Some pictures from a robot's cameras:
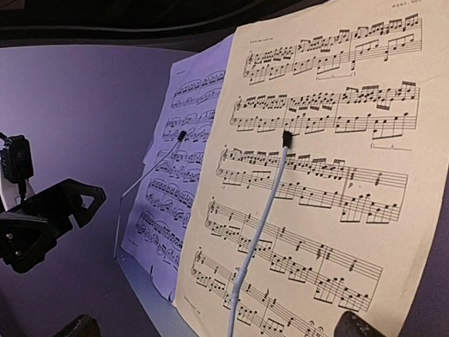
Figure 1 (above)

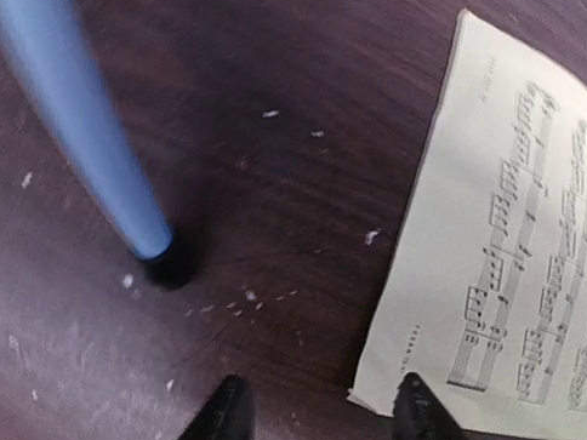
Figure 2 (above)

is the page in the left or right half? right
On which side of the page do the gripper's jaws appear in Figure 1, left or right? left
